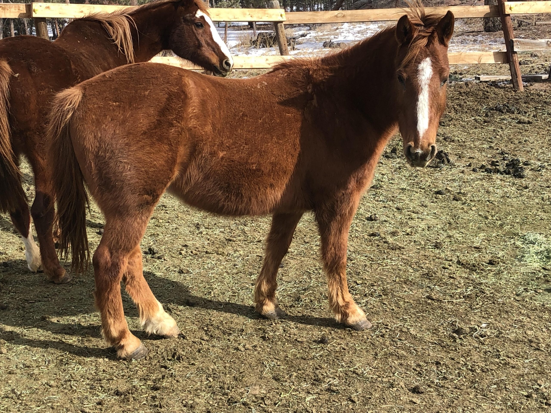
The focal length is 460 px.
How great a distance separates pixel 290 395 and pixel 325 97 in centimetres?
199

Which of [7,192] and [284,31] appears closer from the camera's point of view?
[7,192]

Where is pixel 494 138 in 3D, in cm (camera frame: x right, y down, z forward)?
(354, -110, 743)

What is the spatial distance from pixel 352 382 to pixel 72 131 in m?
2.25

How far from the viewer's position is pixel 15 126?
12.3 ft

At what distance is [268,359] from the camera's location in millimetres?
3016

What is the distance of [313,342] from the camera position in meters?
3.21

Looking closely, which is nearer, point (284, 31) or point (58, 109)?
point (58, 109)

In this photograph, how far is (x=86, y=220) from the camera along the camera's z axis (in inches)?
212

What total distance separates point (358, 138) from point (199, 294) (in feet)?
6.04

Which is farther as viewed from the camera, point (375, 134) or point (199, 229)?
point (199, 229)

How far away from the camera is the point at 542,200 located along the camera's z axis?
5.42 meters

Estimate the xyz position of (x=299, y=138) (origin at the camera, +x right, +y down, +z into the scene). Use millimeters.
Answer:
(164, -464, 3154)

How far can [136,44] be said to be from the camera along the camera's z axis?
4969mm

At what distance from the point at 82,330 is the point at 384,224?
3199 millimetres

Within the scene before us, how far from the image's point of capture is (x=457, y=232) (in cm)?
478

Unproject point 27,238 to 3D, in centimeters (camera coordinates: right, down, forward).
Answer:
(-225, 29, 418)

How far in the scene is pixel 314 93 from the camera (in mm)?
3283

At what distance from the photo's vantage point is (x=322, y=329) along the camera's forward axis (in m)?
3.38

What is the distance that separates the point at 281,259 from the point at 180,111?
1435 mm

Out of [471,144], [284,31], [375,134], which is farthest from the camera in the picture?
[284,31]

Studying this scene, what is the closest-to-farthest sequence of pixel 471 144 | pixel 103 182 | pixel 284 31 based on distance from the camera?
1. pixel 103 182
2. pixel 471 144
3. pixel 284 31

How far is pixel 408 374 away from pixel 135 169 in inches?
81.3
